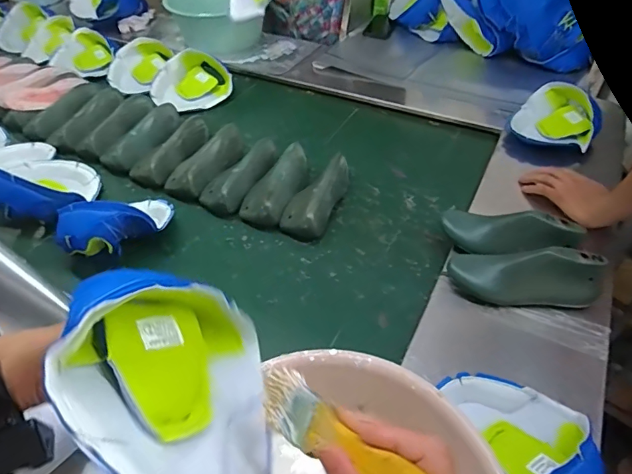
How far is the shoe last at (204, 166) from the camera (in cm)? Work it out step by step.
Endpoints: (170, 195), (239, 130)
True span ≈ 20.2 cm
Span in pixels = √((239 − 170)² + (195 − 130)²) = 95 px
Focal length ≈ 440 px
Distance from the camera = focal length × true span / span in pixels = 440 × 20.2 / 95 = 93.6 cm
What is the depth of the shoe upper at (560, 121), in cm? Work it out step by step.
Endpoints: (508, 123), (602, 123)
True span ≈ 20.7 cm
Span in pixels = 602 − 508 = 94 px
Distance from the camera = focal length × true span / span in pixels = 440 × 20.7 / 94 = 96.9 cm
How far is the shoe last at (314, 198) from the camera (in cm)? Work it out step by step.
Endpoints: (341, 153), (294, 238)
True span ≈ 18.5 cm
Span in pixels = √((341 − 294)² + (238 − 153)²) = 97 px
Distance from the camera = focal length × true span / span in pixels = 440 × 18.5 / 97 = 83.9 cm
